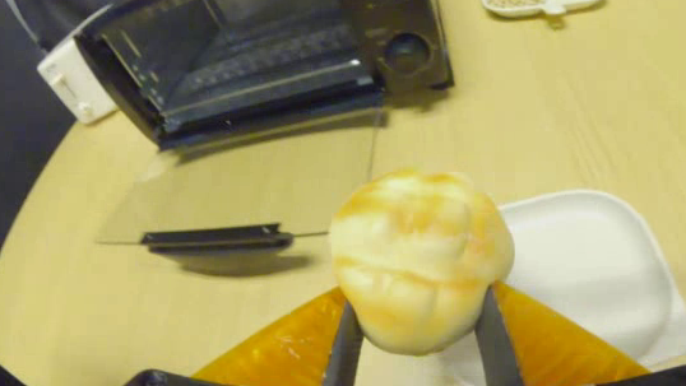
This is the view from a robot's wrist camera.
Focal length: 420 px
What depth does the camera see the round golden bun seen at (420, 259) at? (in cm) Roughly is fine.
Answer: From the lens, the round golden bun seen at (420, 259) is about 13 centimetres away.
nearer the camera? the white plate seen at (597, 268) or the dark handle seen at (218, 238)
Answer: The white plate seen at (597, 268) and the dark handle seen at (218, 238) differ in depth, and the closer of them is the white plate.
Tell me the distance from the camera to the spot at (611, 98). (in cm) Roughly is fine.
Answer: The spot at (611, 98) is at a depth of 27 centimetres.
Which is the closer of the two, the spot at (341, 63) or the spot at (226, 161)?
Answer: Of the spot at (341, 63) and the spot at (226, 161), the shallower in depth is the spot at (341, 63).
